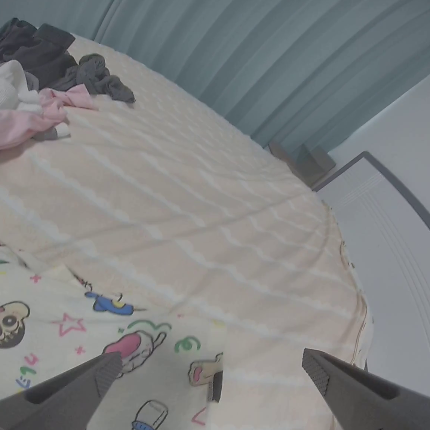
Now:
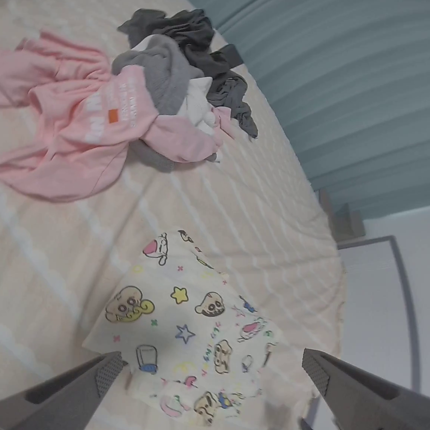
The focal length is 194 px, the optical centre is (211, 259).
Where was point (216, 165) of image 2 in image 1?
[63, 140]
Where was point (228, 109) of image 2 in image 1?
[81, 86]
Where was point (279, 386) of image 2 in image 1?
[289, 398]
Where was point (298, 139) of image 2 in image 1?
[219, 102]
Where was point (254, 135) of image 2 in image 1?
[130, 99]
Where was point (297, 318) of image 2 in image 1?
[280, 287]
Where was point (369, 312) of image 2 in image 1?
[380, 241]
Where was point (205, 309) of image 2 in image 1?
out of view
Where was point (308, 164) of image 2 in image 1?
[242, 122]
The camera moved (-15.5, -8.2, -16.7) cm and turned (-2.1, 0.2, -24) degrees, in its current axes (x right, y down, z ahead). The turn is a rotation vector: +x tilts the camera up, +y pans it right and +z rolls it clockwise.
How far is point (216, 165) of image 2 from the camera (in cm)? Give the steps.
Same point in image 1: (63, 140)
Lens distortion: too large to triangulate
Depth by eye ~ 39.9 cm
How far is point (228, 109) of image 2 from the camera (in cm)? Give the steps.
Same point in image 1: (81, 86)
Lens distortion: too large to triangulate
Depth by eye ~ 44.2 cm
